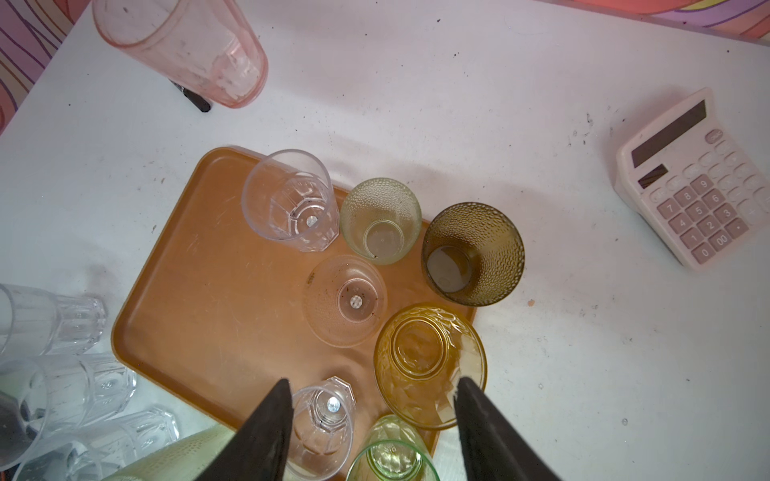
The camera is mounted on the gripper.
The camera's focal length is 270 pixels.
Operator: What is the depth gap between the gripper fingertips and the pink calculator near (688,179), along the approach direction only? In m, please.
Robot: 0.209 m
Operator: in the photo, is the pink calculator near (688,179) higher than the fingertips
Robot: yes
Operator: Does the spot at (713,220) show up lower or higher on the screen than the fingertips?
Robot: higher
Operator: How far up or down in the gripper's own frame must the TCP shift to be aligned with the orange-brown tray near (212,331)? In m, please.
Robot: down: 0.142 m
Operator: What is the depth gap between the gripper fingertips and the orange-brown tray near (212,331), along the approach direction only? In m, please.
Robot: 0.175 m
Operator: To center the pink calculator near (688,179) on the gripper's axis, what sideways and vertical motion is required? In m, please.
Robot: right: 0.332 m, up: 0.015 m
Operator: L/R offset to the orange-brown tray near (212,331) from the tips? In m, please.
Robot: left: 0.178 m
